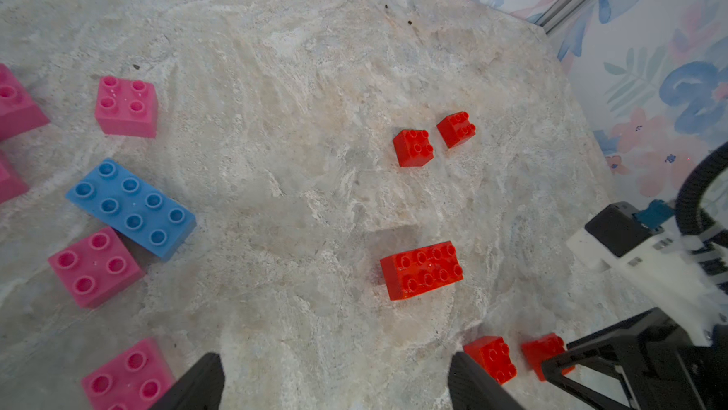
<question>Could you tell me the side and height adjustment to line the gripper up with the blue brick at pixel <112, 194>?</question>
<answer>Needs 5.5in to the left and 0.6in up to point at the blue brick at pixel <112, 194>.</answer>
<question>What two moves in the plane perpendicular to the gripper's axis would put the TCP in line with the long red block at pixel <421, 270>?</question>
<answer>To line the gripper up with the long red block at pixel <421, 270> in its own frame, it should move 2.6in to the right and 2.1in down.</answer>
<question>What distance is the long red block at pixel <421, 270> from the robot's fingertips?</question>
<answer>Estimated at 5.5in.</answer>
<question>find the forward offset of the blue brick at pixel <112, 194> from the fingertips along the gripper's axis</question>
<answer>Looks like 3.7in.</answer>
